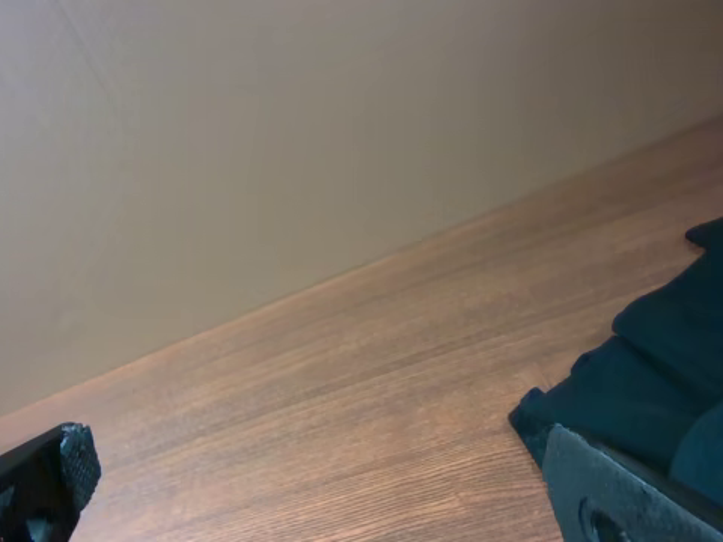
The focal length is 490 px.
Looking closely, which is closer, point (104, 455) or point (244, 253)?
point (104, 455)

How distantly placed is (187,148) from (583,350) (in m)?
0.448

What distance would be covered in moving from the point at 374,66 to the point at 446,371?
33.0 cm

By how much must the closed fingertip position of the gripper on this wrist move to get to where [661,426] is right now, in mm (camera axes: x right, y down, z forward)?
(159, 44, 164)

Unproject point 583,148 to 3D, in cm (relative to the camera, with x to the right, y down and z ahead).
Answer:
(25.7, -14.3, 58.9)

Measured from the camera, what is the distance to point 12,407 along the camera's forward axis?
70.0 centimetres

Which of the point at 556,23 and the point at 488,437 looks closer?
the point at 488,437

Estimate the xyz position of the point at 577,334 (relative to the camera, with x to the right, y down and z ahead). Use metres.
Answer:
(0.158, 0.047, 0.374)

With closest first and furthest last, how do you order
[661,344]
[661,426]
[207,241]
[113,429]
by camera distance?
[661,426]
[661,344]
[113,429]
[207,241]

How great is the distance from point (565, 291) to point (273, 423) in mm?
275

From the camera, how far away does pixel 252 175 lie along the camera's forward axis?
1.863 feet

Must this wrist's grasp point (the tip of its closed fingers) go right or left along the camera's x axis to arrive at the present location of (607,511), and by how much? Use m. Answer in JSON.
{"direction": "right", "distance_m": 0.047}

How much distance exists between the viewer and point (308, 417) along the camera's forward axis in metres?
0.416

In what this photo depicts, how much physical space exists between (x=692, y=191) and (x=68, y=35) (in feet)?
2.071

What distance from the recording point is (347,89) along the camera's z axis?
533mm

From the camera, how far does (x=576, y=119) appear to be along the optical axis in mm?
572

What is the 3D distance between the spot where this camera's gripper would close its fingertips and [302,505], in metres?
0.274

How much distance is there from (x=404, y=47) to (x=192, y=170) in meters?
0.274

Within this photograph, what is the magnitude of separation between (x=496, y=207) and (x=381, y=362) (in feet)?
0.912

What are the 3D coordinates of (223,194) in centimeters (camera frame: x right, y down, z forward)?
(-16.6, -9.1, 57.5)

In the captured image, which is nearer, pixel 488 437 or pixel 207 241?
pixel 488 437

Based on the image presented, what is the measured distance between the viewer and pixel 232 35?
496mm

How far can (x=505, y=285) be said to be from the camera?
466mm

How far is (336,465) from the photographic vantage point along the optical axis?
1.163 ft

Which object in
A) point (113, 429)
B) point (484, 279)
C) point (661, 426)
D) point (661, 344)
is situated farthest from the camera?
point (113, 429)

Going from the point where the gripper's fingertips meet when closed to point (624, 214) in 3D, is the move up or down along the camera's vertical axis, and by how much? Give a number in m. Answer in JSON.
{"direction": "up", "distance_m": 0.089}

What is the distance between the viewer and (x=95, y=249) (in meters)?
0.593
